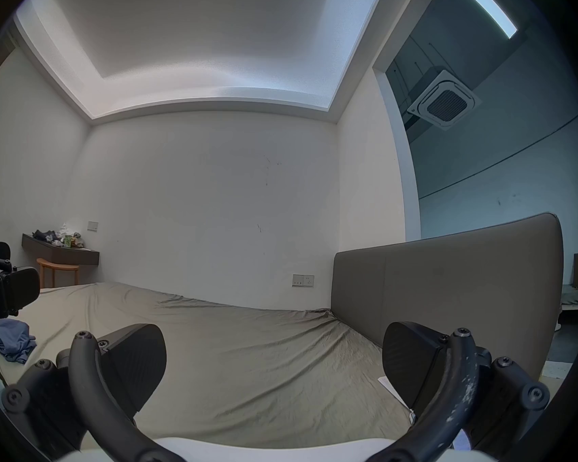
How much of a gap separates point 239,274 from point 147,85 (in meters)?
2.467

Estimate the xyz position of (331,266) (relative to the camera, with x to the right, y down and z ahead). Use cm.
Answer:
(35.7, 29.4, 158.6)

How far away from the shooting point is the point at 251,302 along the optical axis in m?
1.450

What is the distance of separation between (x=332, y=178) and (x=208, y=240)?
1229mm

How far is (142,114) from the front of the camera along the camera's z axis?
1.536m

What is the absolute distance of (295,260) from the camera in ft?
5.095

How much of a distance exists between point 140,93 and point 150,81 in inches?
8.77

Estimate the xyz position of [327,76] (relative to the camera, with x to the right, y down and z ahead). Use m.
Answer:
(0.458, -1.722, 1.681)

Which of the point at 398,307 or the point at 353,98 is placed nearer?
the point at 398,307

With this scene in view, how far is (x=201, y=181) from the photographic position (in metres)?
1.544

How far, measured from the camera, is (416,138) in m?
5.215

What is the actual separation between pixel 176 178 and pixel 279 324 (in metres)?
1.486

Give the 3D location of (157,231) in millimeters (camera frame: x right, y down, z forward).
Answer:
(-1137, 3, 1415)

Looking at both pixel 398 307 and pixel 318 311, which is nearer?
pixel 398 307

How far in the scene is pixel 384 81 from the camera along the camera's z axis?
3.327ft

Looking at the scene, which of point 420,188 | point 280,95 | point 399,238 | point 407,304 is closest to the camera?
point 407,304

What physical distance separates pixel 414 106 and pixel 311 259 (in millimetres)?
3003

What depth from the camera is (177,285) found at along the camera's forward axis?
137.7 centimetres

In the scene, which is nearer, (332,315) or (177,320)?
(177,320)

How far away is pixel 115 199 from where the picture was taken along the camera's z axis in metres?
1.379

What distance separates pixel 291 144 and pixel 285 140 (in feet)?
0.248

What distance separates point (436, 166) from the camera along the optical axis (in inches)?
179.95

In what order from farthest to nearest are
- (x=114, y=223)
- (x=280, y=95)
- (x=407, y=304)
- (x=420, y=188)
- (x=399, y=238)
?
(x=420, y=188) → (x=280, y=95) → (x=114, y=223) → (x=399, y=238) → (x=407, y=304)
